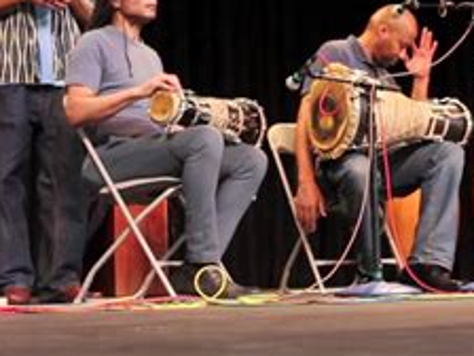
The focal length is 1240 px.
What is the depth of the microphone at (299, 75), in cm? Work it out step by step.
Opposite edges: (312, 56), (289, 91)
Real span across the line of sight ≈ 13.4 cm
Span in the image = √((312 - 289)² + (91 - 56)²) = 42 px
Distance from the camera = focal length · real span / span in the image = 1240 · 13.4 / 42 = 395.6 cm
